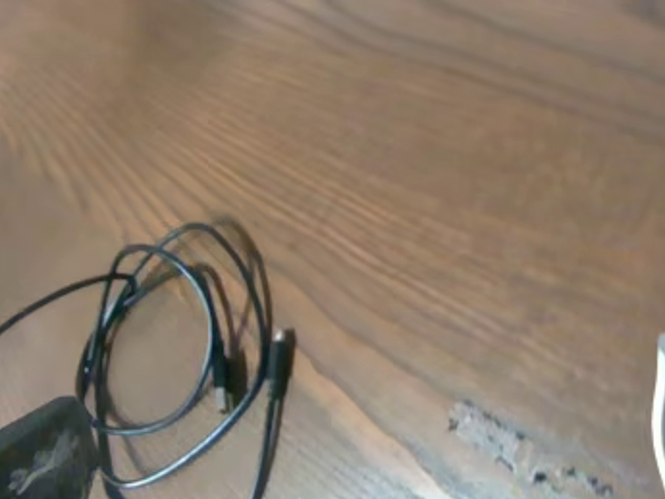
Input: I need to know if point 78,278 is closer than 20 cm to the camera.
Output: no
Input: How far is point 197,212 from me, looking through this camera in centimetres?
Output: roughly 44 cm
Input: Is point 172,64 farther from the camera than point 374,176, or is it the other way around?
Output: point 172,64
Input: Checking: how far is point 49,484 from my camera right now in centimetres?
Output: roughly 9 cm
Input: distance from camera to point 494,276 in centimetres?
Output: roughly 29 cm
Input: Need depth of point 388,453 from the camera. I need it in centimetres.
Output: roughly 30 cm
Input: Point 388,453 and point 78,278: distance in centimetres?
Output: roughly 32 cm
